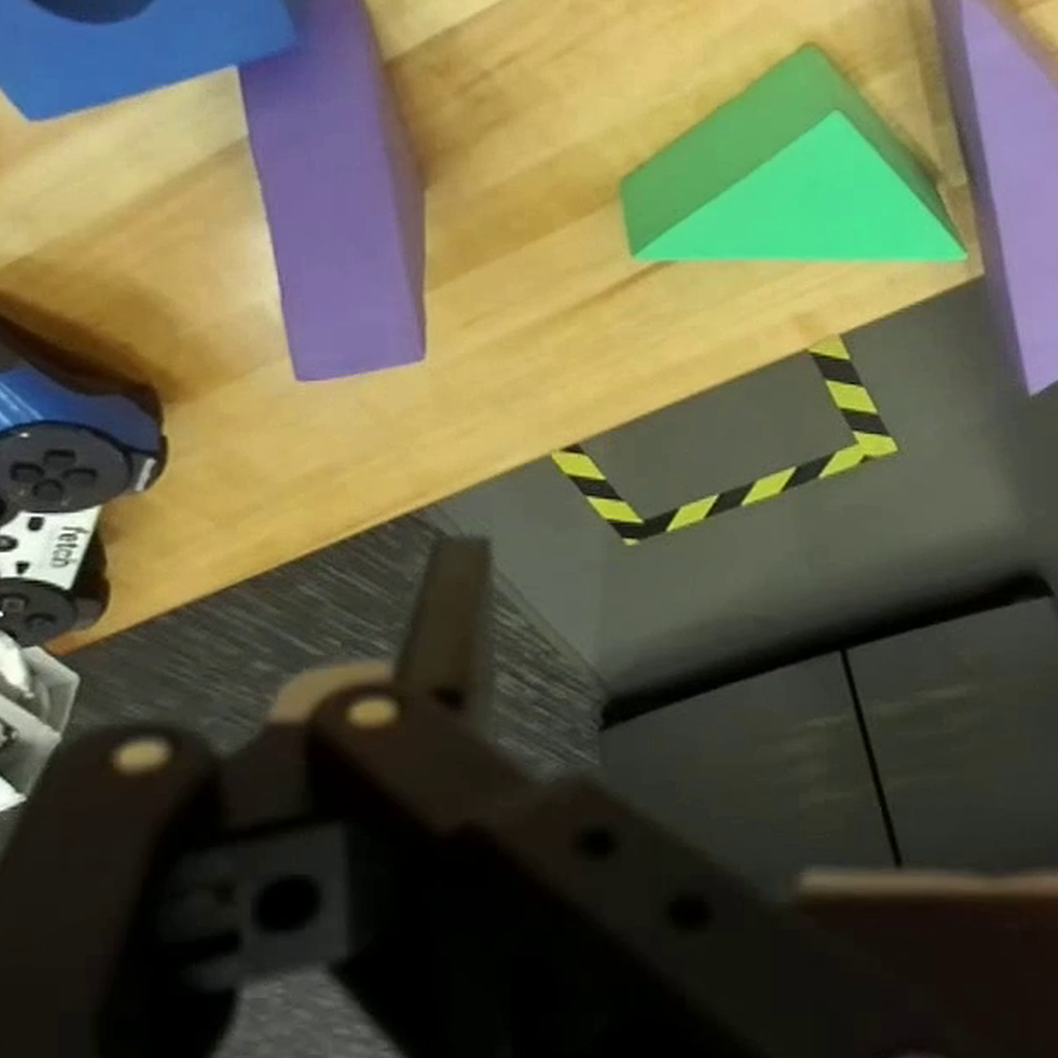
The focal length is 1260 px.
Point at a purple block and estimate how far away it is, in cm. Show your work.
Position in the image: (328, 143)
Edge pixels: (306, 3), (374, 369)
Size in pixels = √((374 − 306)² + (369 − 3)²) = 372 px
True size ≈ 9.9 cm
Depth = focal length × true size ÷ size in pixels = 1260 × 9.9 ÷ 372 = 33.5 cm
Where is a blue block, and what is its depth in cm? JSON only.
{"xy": [93, 23], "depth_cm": 30.2}
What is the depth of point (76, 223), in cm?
38.5
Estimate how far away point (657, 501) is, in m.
2.190
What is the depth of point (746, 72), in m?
0.372
